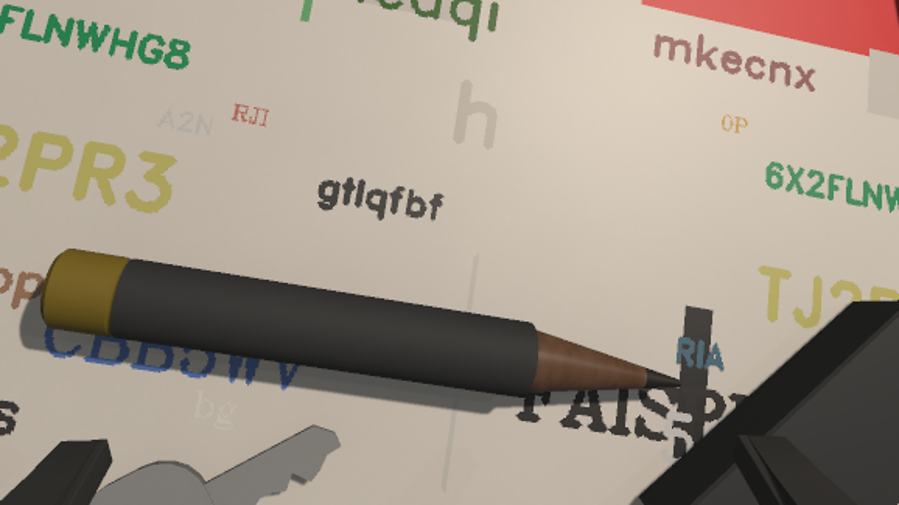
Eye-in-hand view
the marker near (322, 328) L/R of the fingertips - Left
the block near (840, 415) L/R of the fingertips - Right
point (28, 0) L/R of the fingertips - Left
